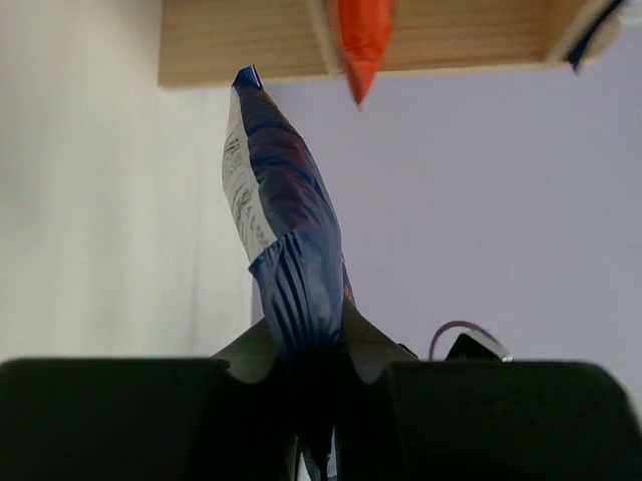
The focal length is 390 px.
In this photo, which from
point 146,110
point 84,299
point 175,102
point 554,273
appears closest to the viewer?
point 84,299

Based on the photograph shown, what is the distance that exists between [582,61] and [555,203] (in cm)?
46.9

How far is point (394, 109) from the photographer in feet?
2.729

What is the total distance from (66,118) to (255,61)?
0.666ft

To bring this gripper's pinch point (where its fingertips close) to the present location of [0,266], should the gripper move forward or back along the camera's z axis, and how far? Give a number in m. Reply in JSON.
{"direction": "forward", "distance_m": 0.117}

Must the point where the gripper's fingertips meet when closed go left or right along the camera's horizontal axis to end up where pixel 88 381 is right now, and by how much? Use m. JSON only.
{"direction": "left", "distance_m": 0.018}

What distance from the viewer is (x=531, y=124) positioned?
2.570ft

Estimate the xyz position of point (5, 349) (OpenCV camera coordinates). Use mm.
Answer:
(-222, 74, 270)

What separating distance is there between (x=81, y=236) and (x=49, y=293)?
0.182 feet

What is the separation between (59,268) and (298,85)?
0.692m

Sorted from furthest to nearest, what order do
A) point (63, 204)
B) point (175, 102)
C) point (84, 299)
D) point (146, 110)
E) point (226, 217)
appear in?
point (226, 217) > point (175, 102) > point (146, 110) > point (84, 299) > point (63, 204)

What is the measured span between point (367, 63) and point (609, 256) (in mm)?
673

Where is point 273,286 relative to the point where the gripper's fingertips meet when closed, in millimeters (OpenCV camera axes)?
(-8, -10, -67)

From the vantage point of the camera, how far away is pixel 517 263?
2.525ft

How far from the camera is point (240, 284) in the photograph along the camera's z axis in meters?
0.715

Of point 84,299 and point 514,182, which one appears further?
point 514,182

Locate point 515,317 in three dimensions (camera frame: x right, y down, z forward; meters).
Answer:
(0.379, 0.144, 0.764)

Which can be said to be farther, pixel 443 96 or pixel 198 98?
pixel 443 96

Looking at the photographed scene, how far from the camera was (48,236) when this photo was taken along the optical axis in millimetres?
303

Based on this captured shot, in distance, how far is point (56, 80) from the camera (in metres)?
0.306

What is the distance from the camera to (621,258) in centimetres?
73.9

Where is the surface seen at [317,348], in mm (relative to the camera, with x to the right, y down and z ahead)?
(-1, 23, 86)

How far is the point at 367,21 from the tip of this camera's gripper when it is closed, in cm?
23.9

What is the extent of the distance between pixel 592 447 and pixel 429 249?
2.605 feet

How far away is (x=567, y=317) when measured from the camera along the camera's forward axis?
748 millimetres

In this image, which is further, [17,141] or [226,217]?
[226,217]

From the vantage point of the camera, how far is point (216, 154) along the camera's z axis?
60.0cm
